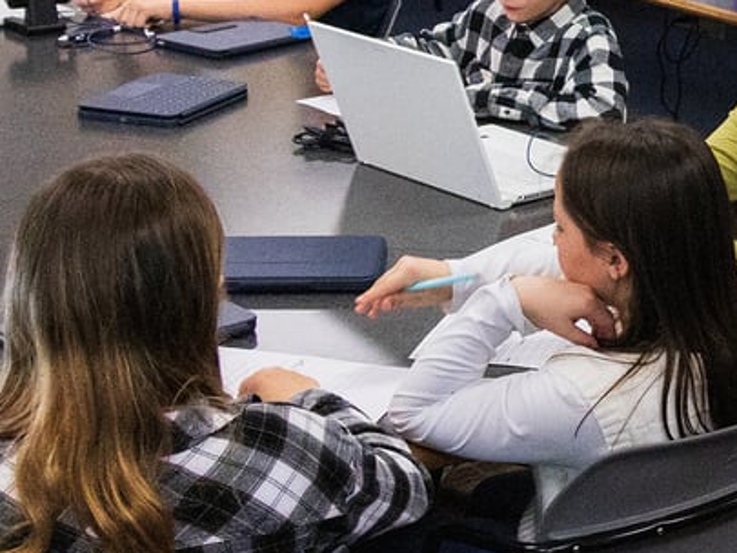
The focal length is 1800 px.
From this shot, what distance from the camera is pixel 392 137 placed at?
2517 millimetres

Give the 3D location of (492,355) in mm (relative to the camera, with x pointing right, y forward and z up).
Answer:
(127, 1870, -81)

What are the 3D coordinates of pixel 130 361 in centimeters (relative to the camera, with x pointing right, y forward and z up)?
(-19, 142, -7)

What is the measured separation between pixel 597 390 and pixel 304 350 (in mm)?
400

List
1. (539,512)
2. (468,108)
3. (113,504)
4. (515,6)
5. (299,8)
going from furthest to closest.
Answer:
(299,8)
(515,6)
(468,108)
(539,512)
(113,504)

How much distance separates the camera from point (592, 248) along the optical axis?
179 cm

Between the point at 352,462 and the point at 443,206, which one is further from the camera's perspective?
the point at 443,206

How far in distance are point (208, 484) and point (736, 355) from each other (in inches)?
24.0

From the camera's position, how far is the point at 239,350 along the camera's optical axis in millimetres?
1966

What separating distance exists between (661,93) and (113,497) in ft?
11.4

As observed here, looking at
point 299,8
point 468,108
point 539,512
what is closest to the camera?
point 539,512

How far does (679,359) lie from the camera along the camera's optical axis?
1759 mm

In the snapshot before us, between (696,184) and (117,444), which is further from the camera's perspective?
(696,184)

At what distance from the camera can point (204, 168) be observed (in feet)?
8.45

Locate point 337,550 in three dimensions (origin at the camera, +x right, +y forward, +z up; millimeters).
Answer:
(-26, 1498, -226)

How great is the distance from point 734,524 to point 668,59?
2.99m

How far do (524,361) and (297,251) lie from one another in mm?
369

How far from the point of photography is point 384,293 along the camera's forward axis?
2017 millimetres

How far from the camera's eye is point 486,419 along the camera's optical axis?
1.74 metres

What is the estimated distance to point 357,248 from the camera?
7.25 ft

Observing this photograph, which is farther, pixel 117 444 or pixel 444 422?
pixel 444 422

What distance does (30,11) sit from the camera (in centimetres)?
333

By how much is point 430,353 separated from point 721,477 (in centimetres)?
31
